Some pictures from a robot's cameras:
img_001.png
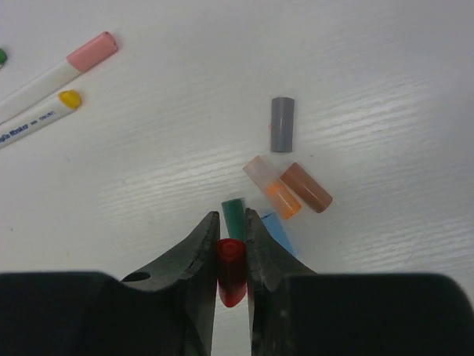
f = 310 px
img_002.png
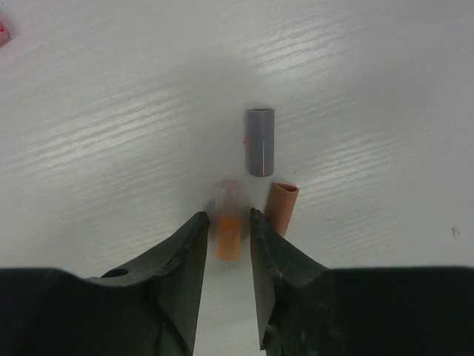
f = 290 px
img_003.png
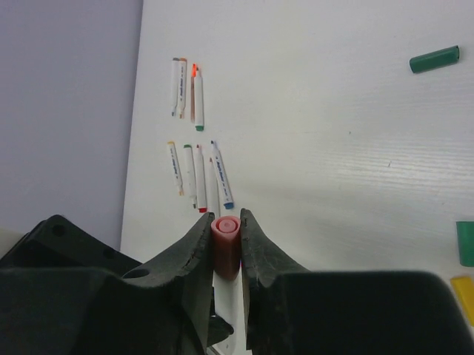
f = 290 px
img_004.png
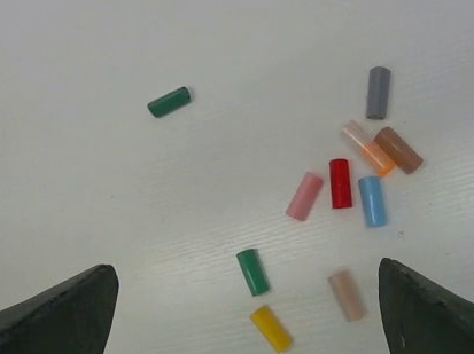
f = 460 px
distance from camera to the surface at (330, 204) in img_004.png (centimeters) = 29
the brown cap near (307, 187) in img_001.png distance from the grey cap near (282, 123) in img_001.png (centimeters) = 4
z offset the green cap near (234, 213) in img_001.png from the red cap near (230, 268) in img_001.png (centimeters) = 6
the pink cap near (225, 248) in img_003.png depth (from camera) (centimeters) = 12
